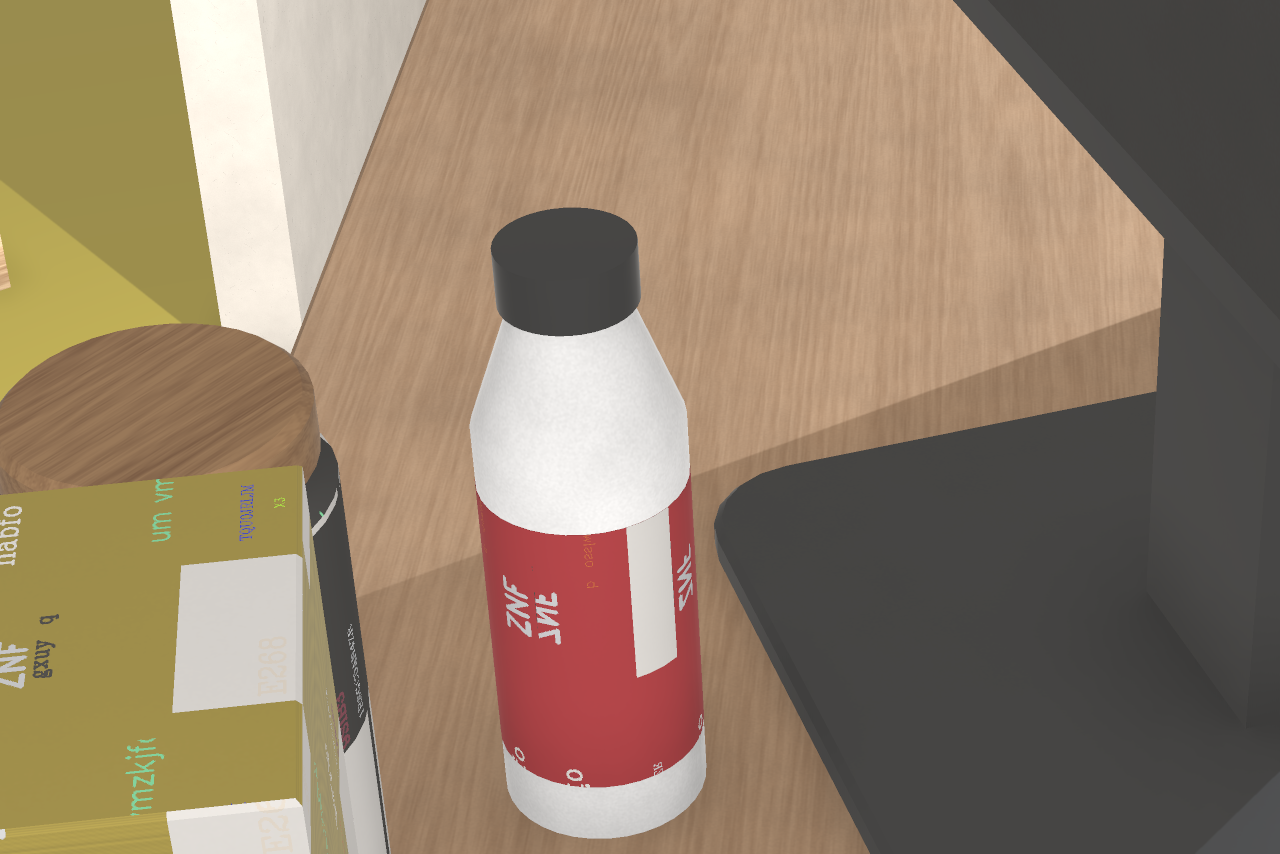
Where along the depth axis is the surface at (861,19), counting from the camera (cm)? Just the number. 98.9
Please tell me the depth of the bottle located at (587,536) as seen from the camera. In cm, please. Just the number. 59.9
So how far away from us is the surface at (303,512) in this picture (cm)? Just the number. 40.7
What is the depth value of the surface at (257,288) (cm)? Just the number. 246.9
